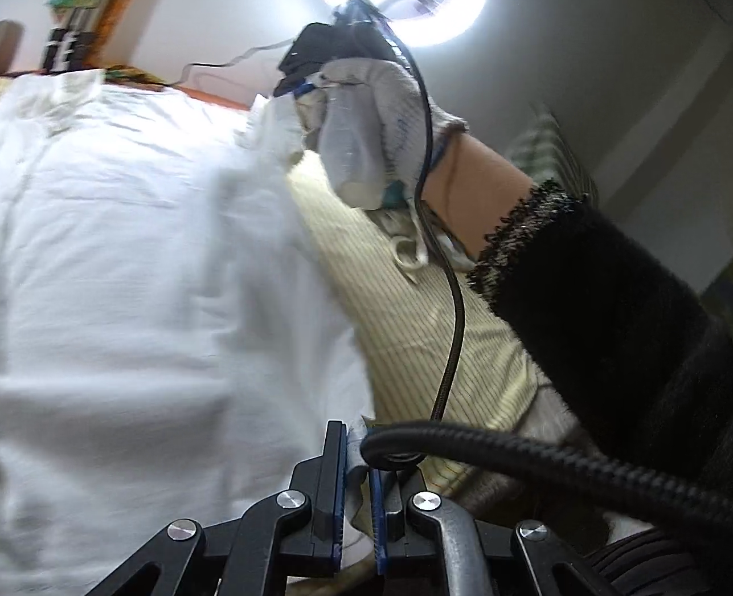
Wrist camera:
How far does the camera sit from point (116, 265)?
A) 156 mm
B) 108 mm
A

Give the 3D distance separating point (351, 235) and the white shirt at (107, 286).
A) 239 mm
B) 150 mm
C) 94 mm
D) 59 mm
A

What's the camera depth reading for the white shirt at (107, 286)?
A) 144 mm
B) 95 mm
C) 219 mm
A

Can you tell me which is farther away, point (351, 235) or point (245, 534)?
A) point (351, 235)
B) point (245, 534)
A

How far does point (84, 469) lie from the point of view of this shot?
A) 146 mm
B) 250 mm
C) 85 mm
C

Where along the depth axis is point (306, 184), counting from the camera?
A) 376 mm
B) 241 mm
C) 587 mm
D) 155 mm
A

point (57, 254) further than 310 mm from cam
A) No
B) Yes
A

